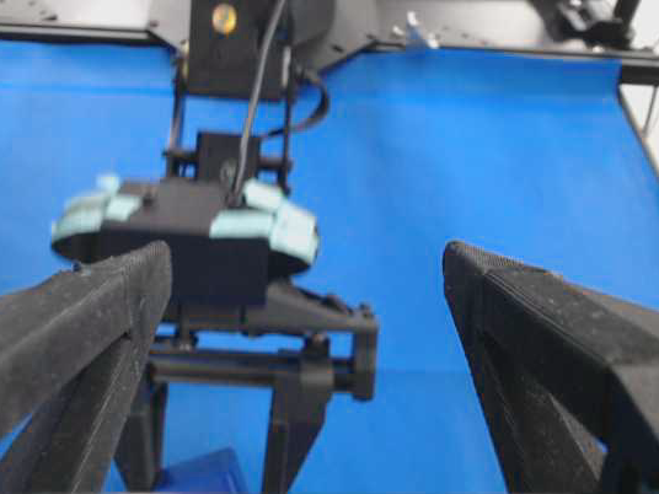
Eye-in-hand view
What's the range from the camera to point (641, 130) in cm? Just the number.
65.8
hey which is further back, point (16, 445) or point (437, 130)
point (437, 130)
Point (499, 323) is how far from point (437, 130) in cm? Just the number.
51.4
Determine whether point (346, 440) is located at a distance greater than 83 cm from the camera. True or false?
false
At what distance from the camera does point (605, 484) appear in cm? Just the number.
9.4
